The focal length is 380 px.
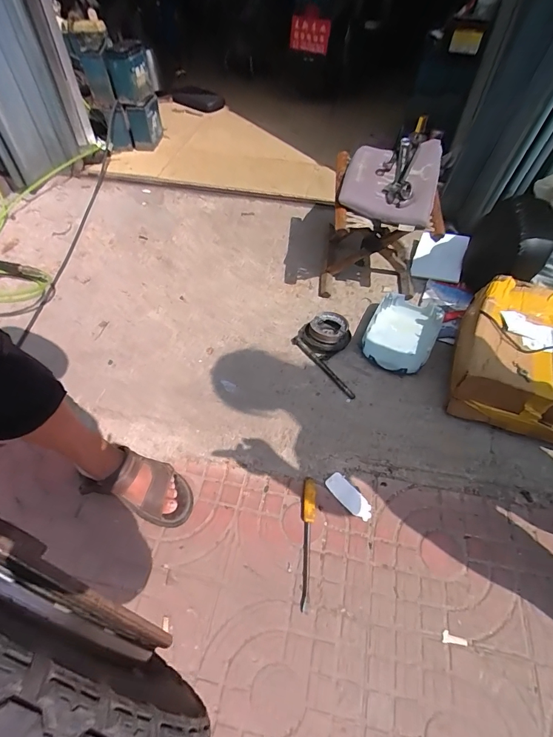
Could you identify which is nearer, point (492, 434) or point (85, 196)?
point (492, 434)

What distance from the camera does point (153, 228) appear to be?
1.348m

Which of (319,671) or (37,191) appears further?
(37,191)

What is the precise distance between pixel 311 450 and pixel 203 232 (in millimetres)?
901

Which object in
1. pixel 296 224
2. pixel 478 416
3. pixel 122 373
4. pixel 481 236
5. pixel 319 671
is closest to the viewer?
pixel 319 671

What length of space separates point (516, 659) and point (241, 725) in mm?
509

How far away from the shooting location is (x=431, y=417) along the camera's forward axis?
37.31 inches

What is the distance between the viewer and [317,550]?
80.1cm

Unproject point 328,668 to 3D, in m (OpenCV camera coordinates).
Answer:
(0.094, 0.545, 0.681)

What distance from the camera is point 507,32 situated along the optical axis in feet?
3.989

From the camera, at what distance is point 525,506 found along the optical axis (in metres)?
0.864

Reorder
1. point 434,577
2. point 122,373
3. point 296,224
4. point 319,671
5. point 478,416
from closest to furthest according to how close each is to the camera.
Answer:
point 319,671 < point 434,577 < point 478,416 < point 122,373 < point 296,224

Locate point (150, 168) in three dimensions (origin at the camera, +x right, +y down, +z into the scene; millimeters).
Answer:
(-523, -833, 1560)

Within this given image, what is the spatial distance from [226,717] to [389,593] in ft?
1.188

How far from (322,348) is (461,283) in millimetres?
531

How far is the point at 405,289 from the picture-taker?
1.211 metres

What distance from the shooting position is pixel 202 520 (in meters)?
0.834

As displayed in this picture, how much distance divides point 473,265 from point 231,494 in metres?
1.006

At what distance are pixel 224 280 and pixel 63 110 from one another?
0.952m

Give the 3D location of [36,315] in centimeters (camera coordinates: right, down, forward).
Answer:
(-73.5, -16.2, 114.8)

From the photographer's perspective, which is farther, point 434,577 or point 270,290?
point 270,290

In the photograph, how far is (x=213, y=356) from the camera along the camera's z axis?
1046 millimetres

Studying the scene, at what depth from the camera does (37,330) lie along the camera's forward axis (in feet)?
3.660
